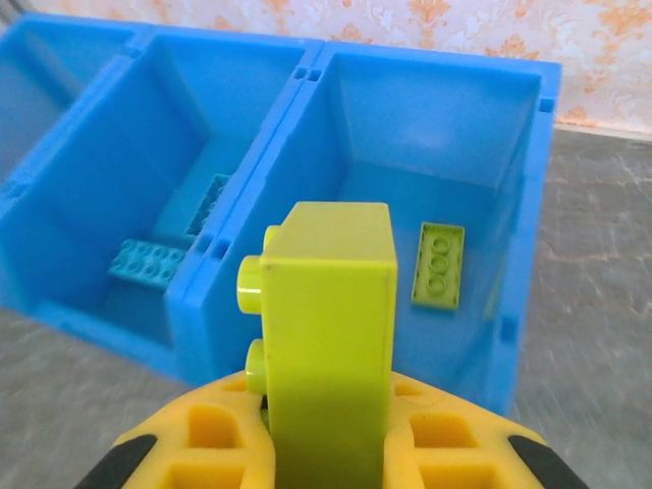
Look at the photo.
| the blue bin near 438,73 depth estimate | 10 in |
| greater camera distance (the surface at 480,424, the surface at 623,147) | the surface at 623,147 |
| the flat yellow-green lego near 438,265 camera distance | 11 in |
